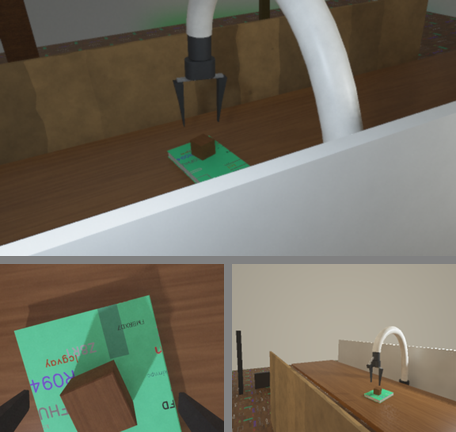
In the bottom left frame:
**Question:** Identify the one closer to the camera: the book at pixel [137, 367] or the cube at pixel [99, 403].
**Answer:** cube

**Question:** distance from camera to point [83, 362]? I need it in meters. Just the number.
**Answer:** 0.194

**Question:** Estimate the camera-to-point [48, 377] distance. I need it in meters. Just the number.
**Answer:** 0.197

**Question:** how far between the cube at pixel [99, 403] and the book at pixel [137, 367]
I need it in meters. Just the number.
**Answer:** 0.055

